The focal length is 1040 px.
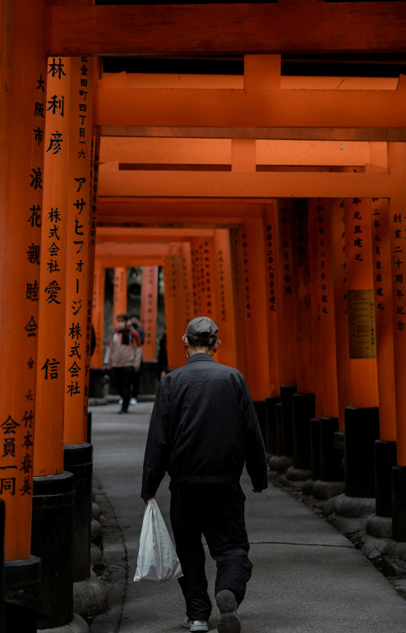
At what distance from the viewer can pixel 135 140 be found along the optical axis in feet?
29.0

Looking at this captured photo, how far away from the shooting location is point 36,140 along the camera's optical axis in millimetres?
4634

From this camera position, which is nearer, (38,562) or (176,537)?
(38,562)

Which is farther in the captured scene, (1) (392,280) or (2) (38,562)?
(1) (392,280)

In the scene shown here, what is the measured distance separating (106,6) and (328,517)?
19.4ft

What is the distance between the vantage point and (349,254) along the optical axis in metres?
9.21

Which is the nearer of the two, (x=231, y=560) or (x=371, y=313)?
(x=231, y=560)

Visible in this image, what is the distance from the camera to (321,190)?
337 inches

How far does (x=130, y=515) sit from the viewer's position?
30.8 ft

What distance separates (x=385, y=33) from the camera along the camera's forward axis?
15.0 ft

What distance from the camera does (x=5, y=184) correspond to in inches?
179

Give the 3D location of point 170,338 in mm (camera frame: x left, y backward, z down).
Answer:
(795, -25491, 535)

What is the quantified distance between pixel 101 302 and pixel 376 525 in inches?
780

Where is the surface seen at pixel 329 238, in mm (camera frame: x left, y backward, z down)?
(-1271, -10404, -777)

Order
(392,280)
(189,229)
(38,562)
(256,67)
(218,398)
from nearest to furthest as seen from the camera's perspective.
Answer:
1. (38,562)
2. (218,398)
3. (256,67)
4. (392,280)
5. (189,229)

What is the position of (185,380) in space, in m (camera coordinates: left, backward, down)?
(0.09, -5.25, 0.32)

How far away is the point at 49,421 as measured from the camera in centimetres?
522

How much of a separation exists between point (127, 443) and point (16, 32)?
36.4 ft

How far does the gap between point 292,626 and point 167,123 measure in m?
2.93

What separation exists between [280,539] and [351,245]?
2.75 m

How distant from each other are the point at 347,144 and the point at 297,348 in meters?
3.22

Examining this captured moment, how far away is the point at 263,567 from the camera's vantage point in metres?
6.92

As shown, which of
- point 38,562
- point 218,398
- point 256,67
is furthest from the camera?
point 256,67
